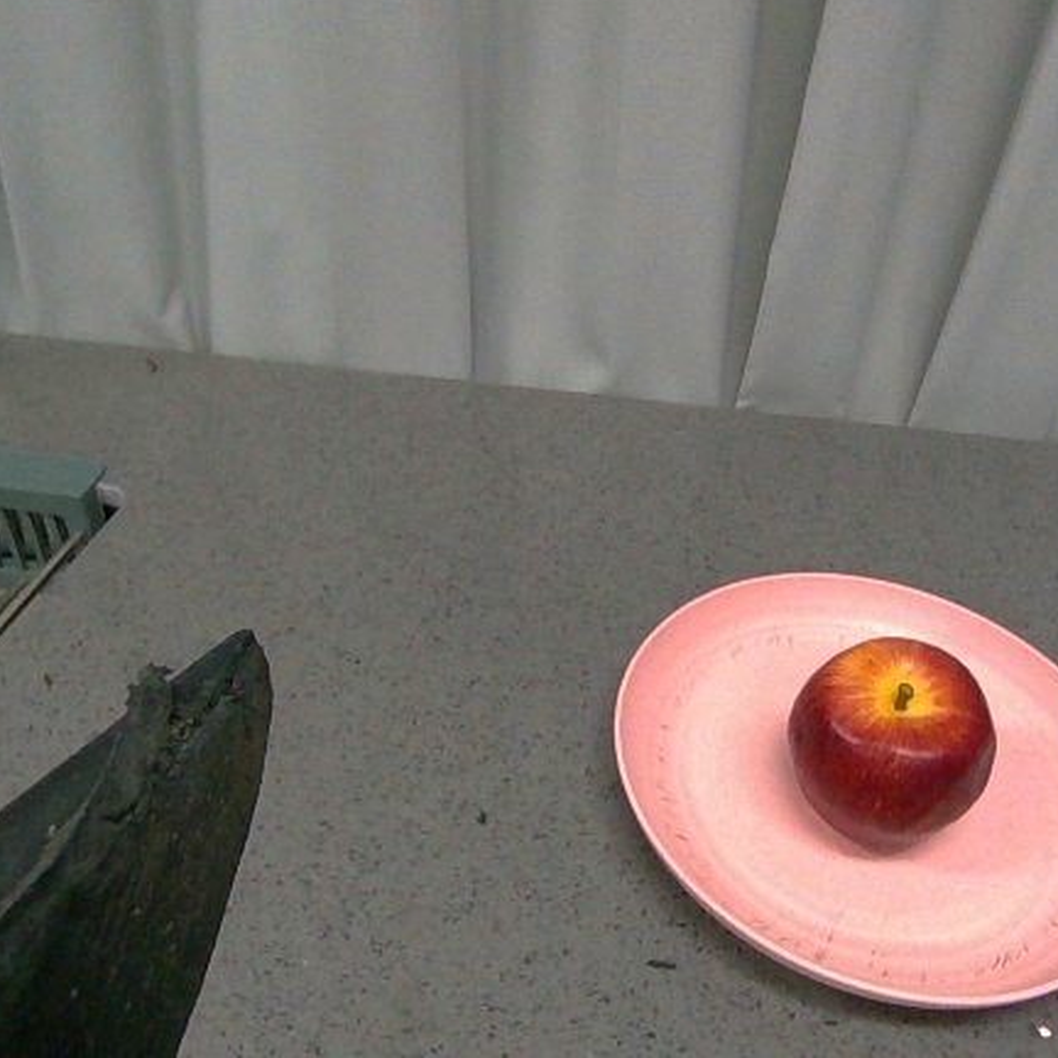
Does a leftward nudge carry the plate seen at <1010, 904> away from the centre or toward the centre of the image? toward the centre
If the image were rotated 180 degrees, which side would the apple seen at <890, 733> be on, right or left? left
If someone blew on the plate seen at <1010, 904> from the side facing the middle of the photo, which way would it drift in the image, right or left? right
